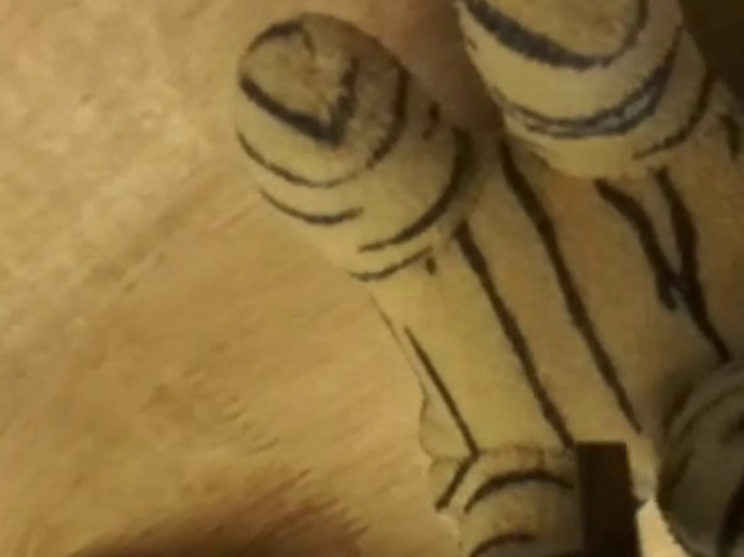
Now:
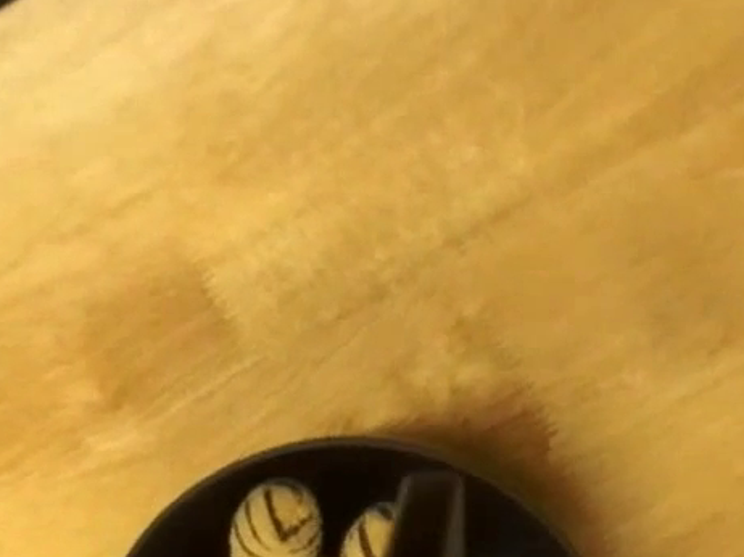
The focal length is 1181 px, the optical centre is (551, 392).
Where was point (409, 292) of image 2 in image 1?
[63, 358]
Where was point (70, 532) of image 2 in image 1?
out of view
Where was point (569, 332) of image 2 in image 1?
[343, 388]
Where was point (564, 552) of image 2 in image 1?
out of view
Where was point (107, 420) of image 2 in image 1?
out of view
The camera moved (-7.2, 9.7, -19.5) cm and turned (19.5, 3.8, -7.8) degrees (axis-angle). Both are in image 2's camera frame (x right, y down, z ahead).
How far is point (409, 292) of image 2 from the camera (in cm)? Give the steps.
Match in image 1: (63, 358)
Lens distortion: small
Corrected for the turn = (63, 358) rotated by (-19.5, -3.8, 7.8) degrees = (-73, 698)
Parallax in x = -73 - 409 = -482 px
Pixels from centre = -73 - 551 = -624 px
Depth = (focal length * move right - pixels from centre * move ahead) / parallax = (1181 * (-7.2) - (-624) * (-19.5)) / (-482) = (-8503.2 - 12168) / (-482) = -20671.2 / (-482) = 42.9 cm
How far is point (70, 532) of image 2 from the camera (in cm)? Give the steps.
Match in image 1: out of view, so can't triangulate
Estimated depth ~ 45.2 cm
